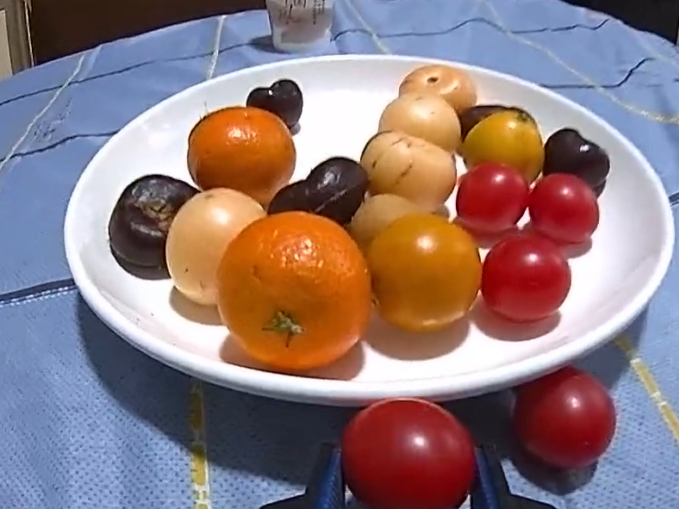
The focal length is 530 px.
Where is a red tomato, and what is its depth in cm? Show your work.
Location: (409, 461)
Edge pixels: (343, 462), (475, 462)
Apparent span = 475 − 343 = 132 px
Physical span ≈ 2.9 cm
Distance = focal length × physical span ÷ apparent span = 530 × 2.9 ÷ 132 = 11.6 cm
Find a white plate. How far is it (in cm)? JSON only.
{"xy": [638, 297], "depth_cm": 15.4}
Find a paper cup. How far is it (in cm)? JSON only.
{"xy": [299, 4], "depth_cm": 38.5}
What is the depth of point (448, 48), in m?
0.43
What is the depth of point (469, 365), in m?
0.17
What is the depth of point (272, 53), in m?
0.42
